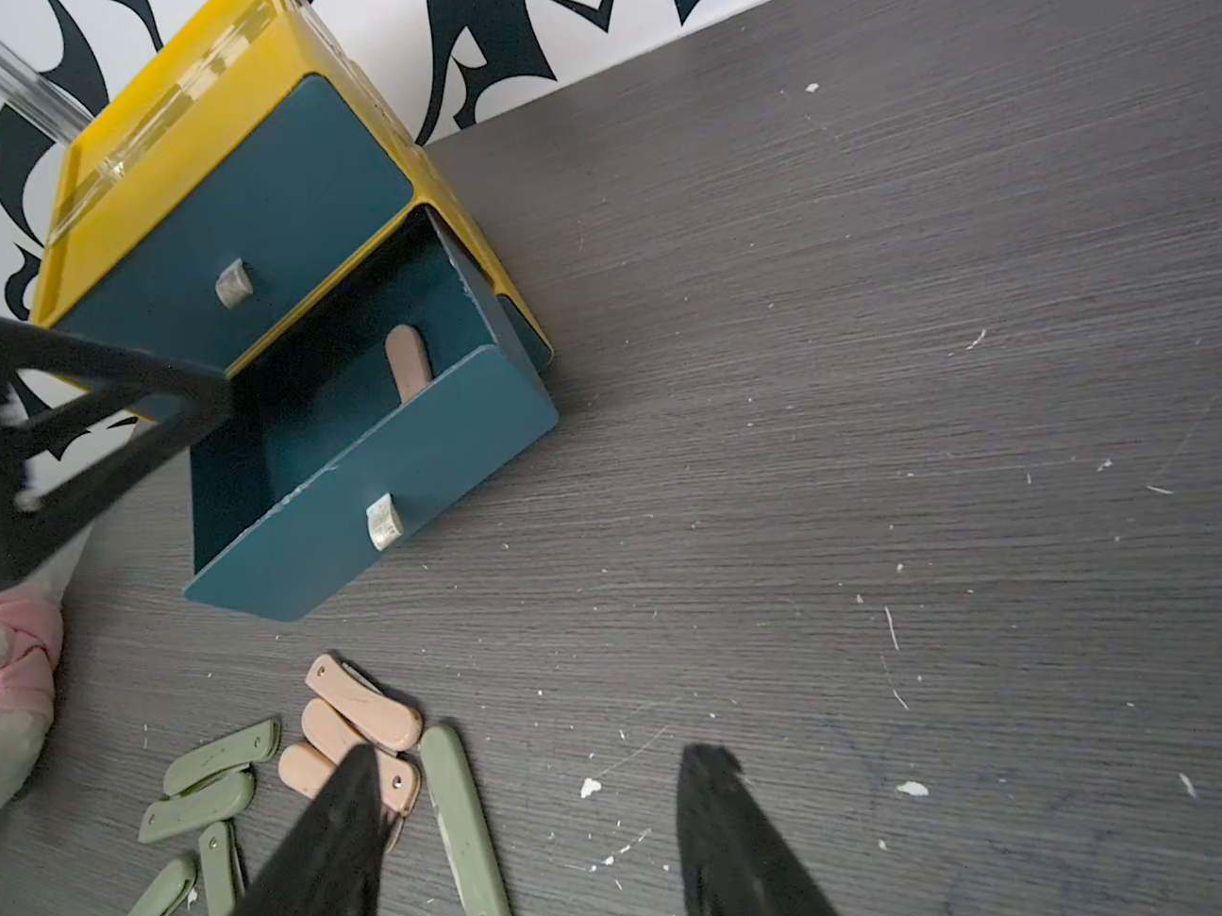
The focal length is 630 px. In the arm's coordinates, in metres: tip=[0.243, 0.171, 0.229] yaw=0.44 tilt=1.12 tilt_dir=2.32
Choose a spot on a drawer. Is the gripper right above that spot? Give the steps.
Drawer: pixel (309, 189)
Spot straight below the gripper: (836, 824)
Offset right in the picture ~ -0.138 m
Offset up in the picture ~ 0.225 m
Picture right, in the arm's axes = (cos(yaw), sin(yaw)) = (cos(0.44), sin(0.44)) = (0.905, 0.426)
Picture up, in the arm's axes = (-sin(yaw), cos(yaw)) = (-0.426, 0.905)
Move = offset right * picture right + offset up * picture up = -0.138 * (0.905, 0.426) + 0.225 * (-0.426, 0.905) = (-0.221, 0.145) m
Target = tip + move = (0.243, 0.171) + (-0.221, 0.145) = (0.022, 0.316) m
Length of the move = sqrt((-0.221)**2 + 0.145**2) = 0.264 m
Lined up (within 0.02 m)? 0.264 >= 0.02, so no
